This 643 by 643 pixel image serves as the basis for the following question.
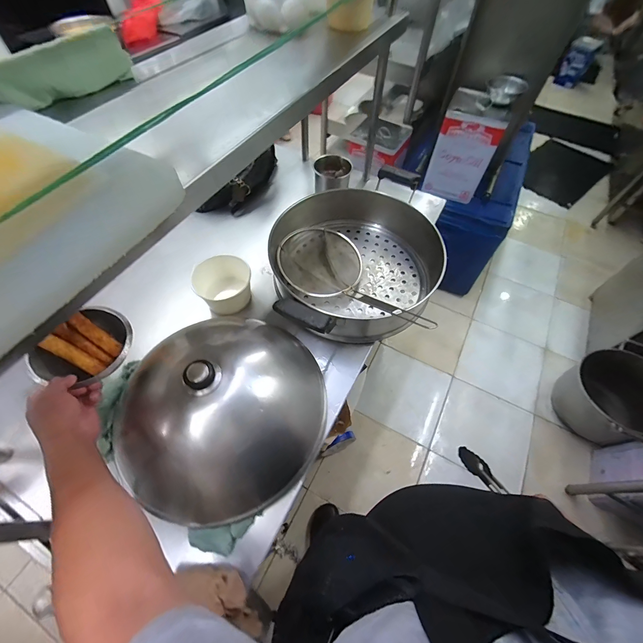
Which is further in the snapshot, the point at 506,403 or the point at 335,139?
the point at 335,139

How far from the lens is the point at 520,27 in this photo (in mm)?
1052

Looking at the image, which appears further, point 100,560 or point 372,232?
point 372,232

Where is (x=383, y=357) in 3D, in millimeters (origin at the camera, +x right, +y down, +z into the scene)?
(338, 199, 1657)

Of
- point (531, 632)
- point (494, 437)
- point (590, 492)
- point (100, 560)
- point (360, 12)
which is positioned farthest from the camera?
point (494, 437)

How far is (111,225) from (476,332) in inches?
74.20

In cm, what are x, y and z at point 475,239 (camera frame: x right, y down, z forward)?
(81.4, -43.5, 160.1)

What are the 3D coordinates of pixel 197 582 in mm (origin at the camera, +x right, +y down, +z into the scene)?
(-183, 384, 445)

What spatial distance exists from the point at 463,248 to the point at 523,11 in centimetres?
92.4

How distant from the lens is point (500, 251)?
2.101 m

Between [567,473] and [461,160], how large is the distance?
1.488m

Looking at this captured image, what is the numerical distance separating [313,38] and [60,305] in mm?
707

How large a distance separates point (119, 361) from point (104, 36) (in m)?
0.486

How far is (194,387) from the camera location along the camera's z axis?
47.4 centimetres

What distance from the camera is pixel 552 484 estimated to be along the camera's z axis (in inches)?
53.34

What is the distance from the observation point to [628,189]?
198.4 centimetres

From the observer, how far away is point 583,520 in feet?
4.265

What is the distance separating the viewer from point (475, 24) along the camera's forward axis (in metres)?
1.170

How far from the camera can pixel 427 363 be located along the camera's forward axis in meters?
1.690

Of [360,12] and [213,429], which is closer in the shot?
[213,429]

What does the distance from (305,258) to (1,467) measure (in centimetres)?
77.6

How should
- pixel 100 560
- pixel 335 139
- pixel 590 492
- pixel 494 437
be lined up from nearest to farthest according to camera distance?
pixel 100 560 → pixel 590 492 → pixel 494 437 → pixel 335 139

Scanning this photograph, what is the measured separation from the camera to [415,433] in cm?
150.3
